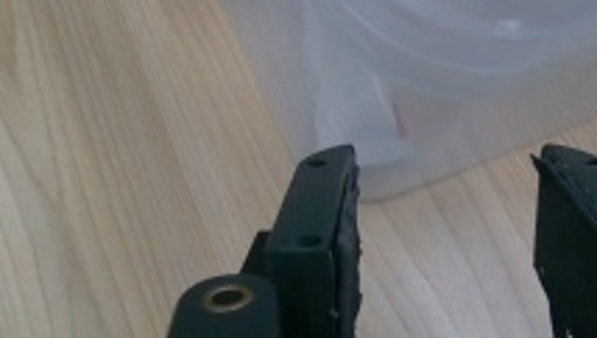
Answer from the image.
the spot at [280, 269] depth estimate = 7.5 centimeters
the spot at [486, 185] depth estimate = 22.1 centimeters
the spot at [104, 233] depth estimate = 20.0 centimeters
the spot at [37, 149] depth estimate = 20.6 centimeters
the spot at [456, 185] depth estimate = 22.0 centimeters
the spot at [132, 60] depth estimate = 22.2 centimeters
